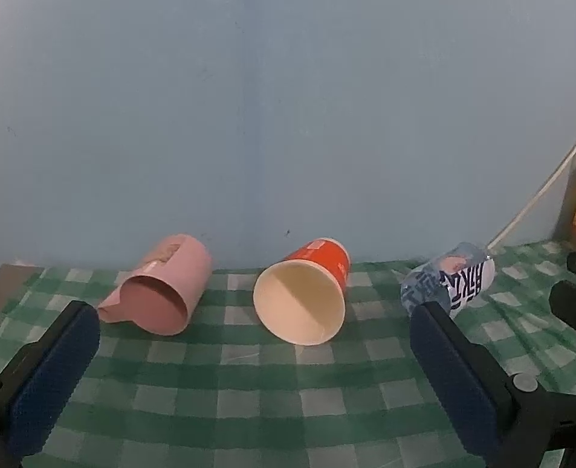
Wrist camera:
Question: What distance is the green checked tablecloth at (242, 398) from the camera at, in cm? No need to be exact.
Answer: It's about 29 cm away.

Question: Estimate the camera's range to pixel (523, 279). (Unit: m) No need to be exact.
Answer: Close to 0.43 m.

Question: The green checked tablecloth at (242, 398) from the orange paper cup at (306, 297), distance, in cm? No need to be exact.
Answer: It's about 12 cm.

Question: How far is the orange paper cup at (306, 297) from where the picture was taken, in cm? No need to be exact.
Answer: Somewhere near 36 cm.

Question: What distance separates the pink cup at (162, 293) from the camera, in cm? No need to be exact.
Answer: That's 35 cm.

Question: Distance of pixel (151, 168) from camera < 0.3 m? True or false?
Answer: False.

